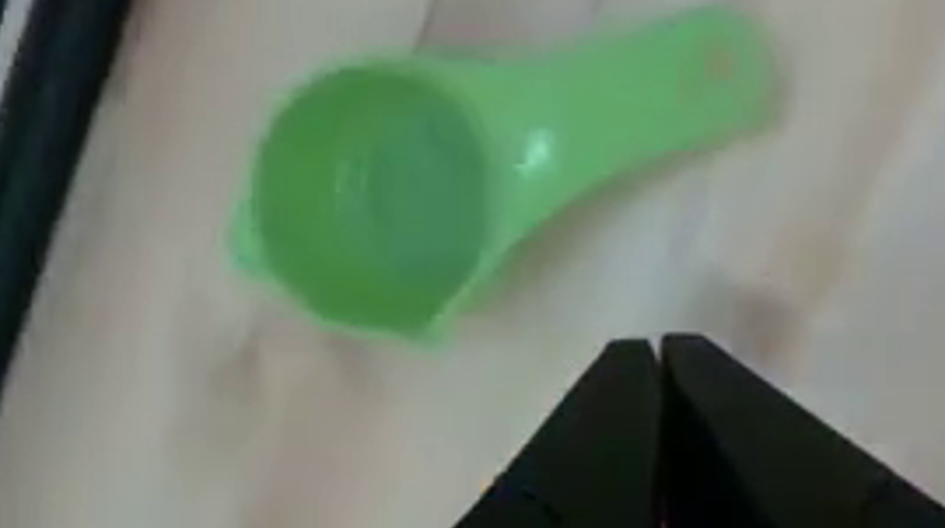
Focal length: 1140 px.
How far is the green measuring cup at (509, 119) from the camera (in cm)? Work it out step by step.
Actual span ≈ 11.9 cm
Endpoints: (266, 278), (658, 22)
Span in the image = √((658 - 266)² + (278 - 22)²) = 468 px
Distance = focal length × actual span / span in the image = 1140 × 11.9 / 468 = 29.0 cm
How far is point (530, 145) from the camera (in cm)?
27.3
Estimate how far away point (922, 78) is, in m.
0.285
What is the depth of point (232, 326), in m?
0.344
